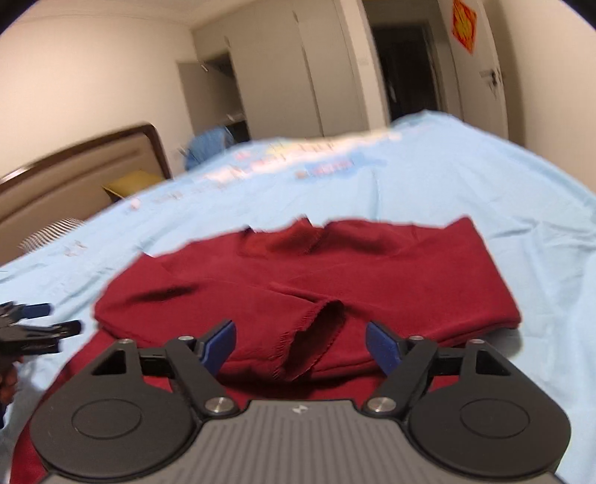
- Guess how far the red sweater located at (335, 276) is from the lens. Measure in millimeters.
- 248 millimeters
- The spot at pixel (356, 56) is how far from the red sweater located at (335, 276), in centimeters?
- 261.2 centimeters
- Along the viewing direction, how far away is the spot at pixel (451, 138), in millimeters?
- 703 millimeters
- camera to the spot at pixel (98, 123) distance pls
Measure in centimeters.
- 157.3 centimeters
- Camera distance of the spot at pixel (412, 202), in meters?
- 0.404 meters
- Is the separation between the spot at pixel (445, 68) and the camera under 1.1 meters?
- no
